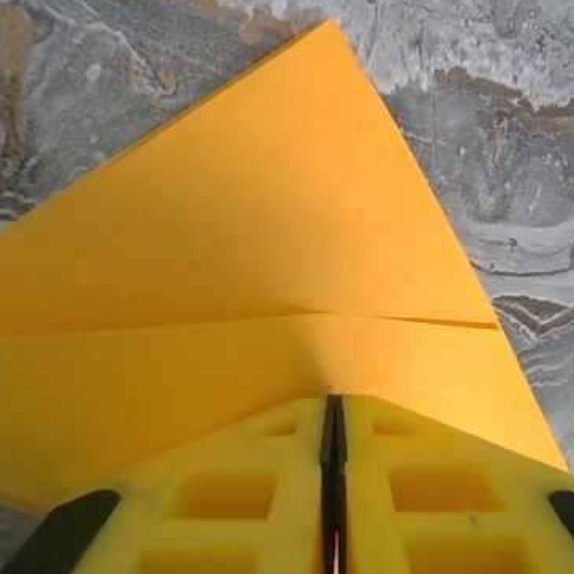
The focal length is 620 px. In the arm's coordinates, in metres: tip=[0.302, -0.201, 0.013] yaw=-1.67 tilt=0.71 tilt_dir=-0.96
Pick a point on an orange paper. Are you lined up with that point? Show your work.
Orange paper: pixel (237, 245)
Spot straight below the gripper: (321, 425)
Offset right in the picture ≈ -0.016 m
Offset up in the picture ≈ 0.030 m
Picture right, in the arm's axes = (cos(yaw), sin(yaw)) = (cos(-1.67), sin(-1.67)) = (-0.099, -0.995)
Picture up, in the arm's axes = (-sin(yaw), cos(yaw)) = (0.995, -0.099)
Move = offset right · picture right + offset up · picture up = -0.016 · (-0.099, -0.995) + 0.030 · (0.995, -0.099) = (0.031, 0.013) m
New position = tip + move = (0.302, -0.201) + (0.031, 0.013) = (0.333, -0.188) m
Length of the move = √(0.031² + 0.013²) = 0.034 m
Lined up (within 0.02 m)? 0.034 ≥ 0.02, so no
